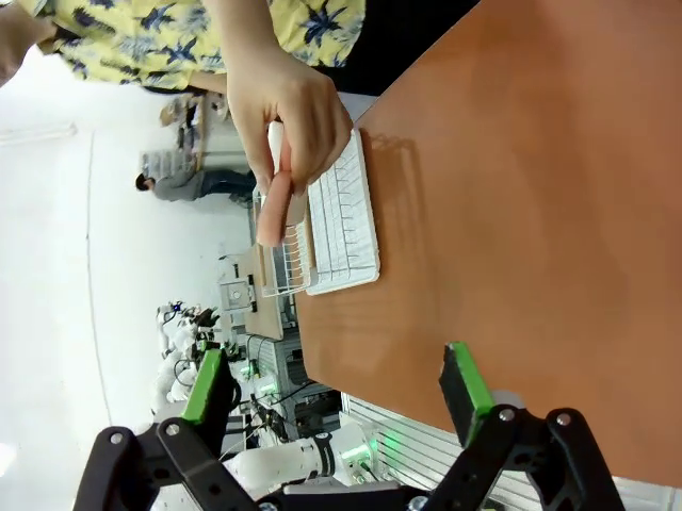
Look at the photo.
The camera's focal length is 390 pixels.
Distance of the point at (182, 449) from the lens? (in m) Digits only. 0.10
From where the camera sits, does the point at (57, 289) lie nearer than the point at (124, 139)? Yes
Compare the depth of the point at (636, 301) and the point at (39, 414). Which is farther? point at (39, 414)
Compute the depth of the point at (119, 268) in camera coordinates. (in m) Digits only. 4.71
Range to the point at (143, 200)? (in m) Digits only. 4.99
